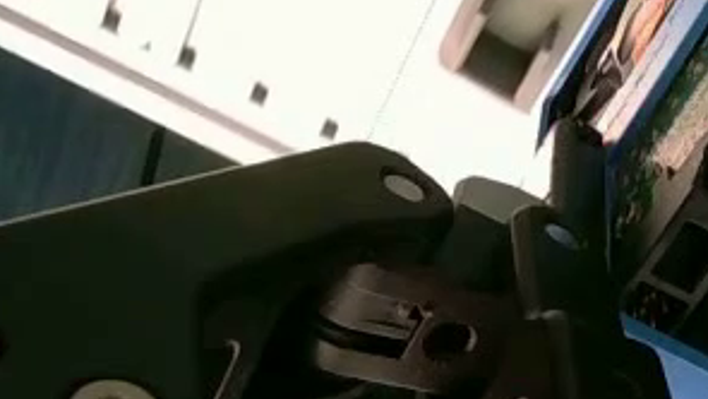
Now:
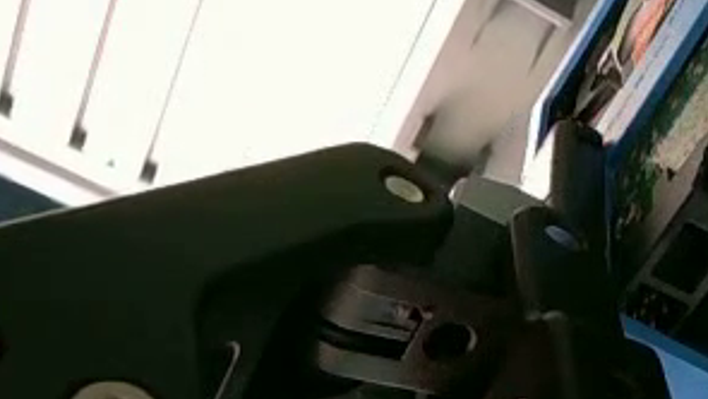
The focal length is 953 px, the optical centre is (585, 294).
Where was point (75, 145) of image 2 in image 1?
[109, 27]
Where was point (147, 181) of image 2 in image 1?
[185, 68]
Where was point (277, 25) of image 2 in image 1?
out of view
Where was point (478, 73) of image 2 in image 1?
out of view
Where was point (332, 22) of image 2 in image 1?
out of view
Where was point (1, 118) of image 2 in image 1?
out of view
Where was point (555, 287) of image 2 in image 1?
on the gripper
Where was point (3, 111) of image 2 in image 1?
out of view
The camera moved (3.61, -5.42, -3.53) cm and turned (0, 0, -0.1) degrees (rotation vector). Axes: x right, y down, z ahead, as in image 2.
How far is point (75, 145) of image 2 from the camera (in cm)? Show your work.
Match in image 1: (109, 27)
Lens distortion: small
With the camera's turn undone = (109, 27) rotated by (0, 0, 0.1) degrees = (109, 26)
Disparity in y = 26 − 145 = -119 px
Pixels from centre = 26 − 294 = -268 px
Depth = (focal length × move down − pixels from centre × move ahead) ÷ disparity = (953 × (-5.42) − (-268) × (-3.53)) ÷ (-119) = (-5165.26 − 946.04) ÷ (-119) = -6111.3 ÷ (-119) = 51.4 cm
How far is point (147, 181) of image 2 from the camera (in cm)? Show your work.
Match in image 1: (185, 68)
Lens distortion: small
With the camera's turn undone = (185, 68) rotated by (0, 0, 0.1) degrees = (185, 67)
Disparity in y = 67 − 181 = -114 px
Pixels from centre = 67 − 294 = -227 px
Depth = (focal length × move down − pixels from centre × move ahead) ÷ disparity = (953 × (-5.42) − (-227) × (-3.53)) ÷ (-114) = (-5165.26 − 801.31) ÷ (-114) = -5966.57 ÷ (-114) = 52.3 cm
